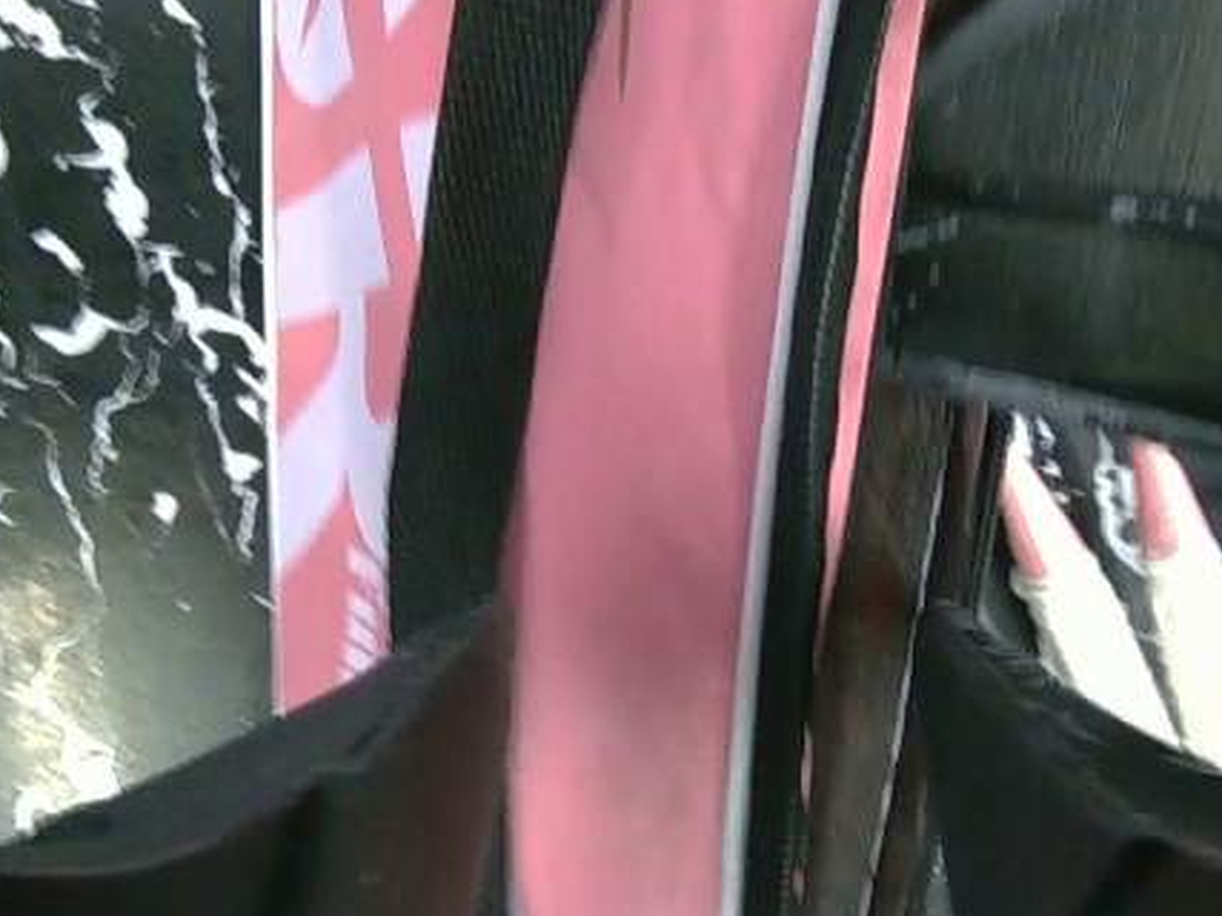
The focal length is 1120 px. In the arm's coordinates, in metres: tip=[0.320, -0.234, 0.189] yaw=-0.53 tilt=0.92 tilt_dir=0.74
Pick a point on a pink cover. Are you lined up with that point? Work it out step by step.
Pink cover: pixel (602, 482)
Going straight down, the gripper lands at: (711, 624)
Gap right in the picture ≈ -0.015 m
Gap up in the picture ≈ 0.019 m
Picture right, in the arm's axes = (cos(yaw), sin(yaw)) = (cos(-0.53), sin(-0.53)) = (0.863, -0.506)
Picture up, in the arm's axes = (-sin(yaw), cos(yaw)) = (0.506, 0.863)
Move = gap right × picture right + gap up × picture up = -0.015 × (0.863, -0.506) + 0.019 × (0.506, 0.863) = (-0.003, 0.024) m
Target = tip + move = (0.320, -0.234) + (-0.003, 0.024) = (0.317, -0.210) m
Distance to move = √((-0.003)² + 0.024²) = 0.024 m
Lined up (within 0.02 m)? 0.024 ≥ 0.02, so no
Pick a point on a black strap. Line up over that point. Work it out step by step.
Black strap: pixel (507, 84)
Going straight down, the gripper lands at: (711, 624)
Gap right in the picture ≈ -0.028 m
Gap up in the picture ≈ 0.069 m
Picture right, in the arm's axes = (cos(yaw), sin(yaw)) = (cos(-0.53), sin(-0.53)) = (0.863, -0.506)
Picture up, in the arm's axes = (-sin(yaw), cos(yaw)) = (0.506, 0.863)
Move = gap right × picture right + gap up × picture up = -0.028 × (0.863, -0.506) + 0.069 × (0.506, 0.863) = (0.011, 0.074) m
Target = tip + move = (0.320, -0.234) + (0.011, 0.074) = (0.331, -0.160) m
Distance to move = √(0.011² + 0.074²) = 0.075 m
Already lined up (within 0.02 m)? 0.075 ≥ 0.02, so no
